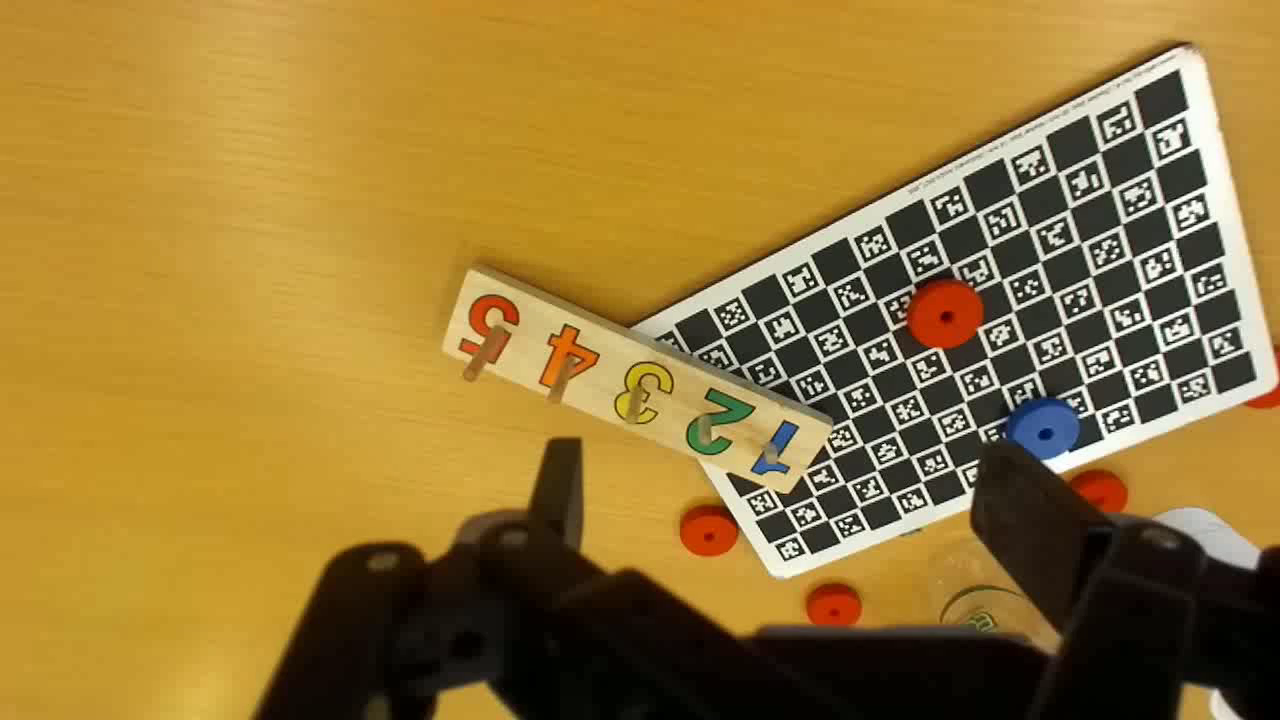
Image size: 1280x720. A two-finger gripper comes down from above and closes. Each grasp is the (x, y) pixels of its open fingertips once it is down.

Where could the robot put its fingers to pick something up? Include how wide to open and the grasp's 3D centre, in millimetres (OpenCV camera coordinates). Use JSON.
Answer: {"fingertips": [[612, 434], [668, 326]], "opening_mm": 76, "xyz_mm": [-2, 10, 409]}

